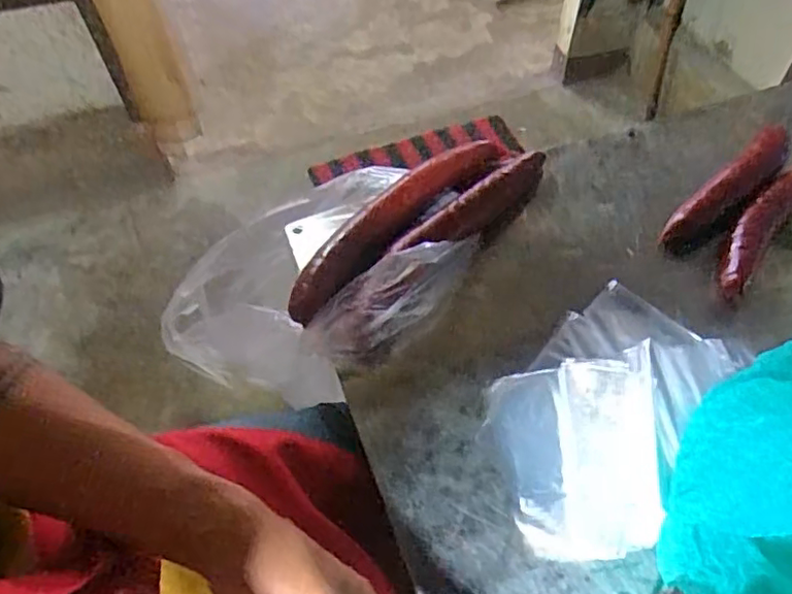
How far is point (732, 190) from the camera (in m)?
0.66
